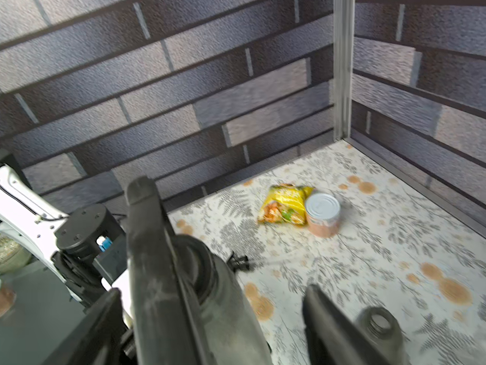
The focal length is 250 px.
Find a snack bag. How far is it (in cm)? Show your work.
Pixel: (284, 205)
Edge pixels: (282, 222), (287, 184)
Span in the image = sqrt((287 - 282)^2 + (222 - 184)^2) = 38 px
Actual span ≈ 9.5 cm
Depth = focal length * actual span / span in the image = 250 * 9.5 / 38 = 62.5 cm
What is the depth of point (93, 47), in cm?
57.7
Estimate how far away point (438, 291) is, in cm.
45.0
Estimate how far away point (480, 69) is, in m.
0.453
